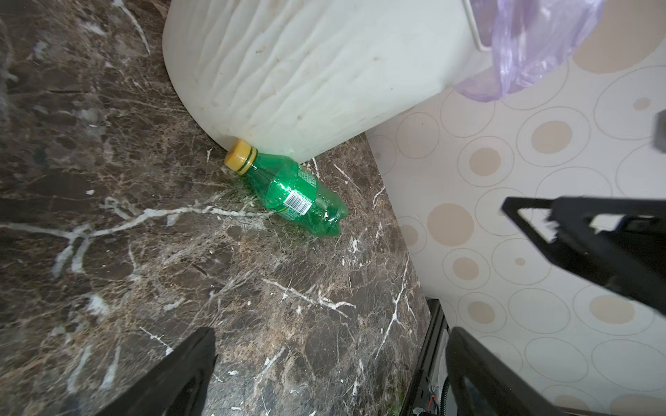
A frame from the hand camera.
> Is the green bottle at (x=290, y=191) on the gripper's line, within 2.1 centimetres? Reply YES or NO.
NO.
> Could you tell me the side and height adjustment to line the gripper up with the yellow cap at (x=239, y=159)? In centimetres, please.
left 8.7, then up 2.4
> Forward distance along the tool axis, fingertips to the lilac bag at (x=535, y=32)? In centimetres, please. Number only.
10.0
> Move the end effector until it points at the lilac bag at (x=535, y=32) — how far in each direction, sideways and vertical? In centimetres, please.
right 12.1, then up 11.2
